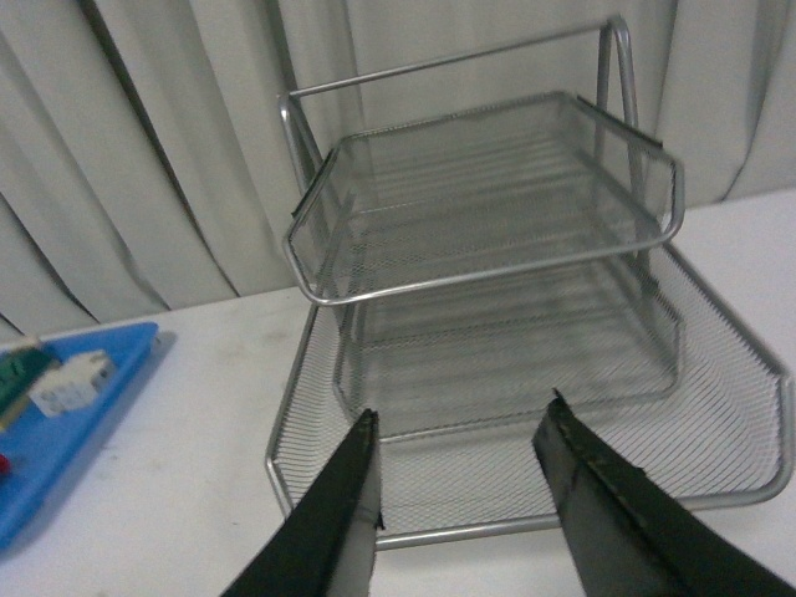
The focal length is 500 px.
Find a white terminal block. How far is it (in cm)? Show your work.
Location: (70, 386)
Edge pixels: (38, 406), (111, 362)
Apparent size = sqrt((111 - 38)**2 + (406 - 362)**2) = 85 px
Actual size ~ 9.0 cm
Depth = focal length * actual size / apparent size = 500 * 9.0 / 85 = 52.9 cm
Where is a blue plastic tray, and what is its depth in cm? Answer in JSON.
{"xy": [37, 434], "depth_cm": 53.9}
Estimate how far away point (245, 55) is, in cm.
49.9
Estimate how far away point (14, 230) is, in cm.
63.2
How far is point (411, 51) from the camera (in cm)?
51.3
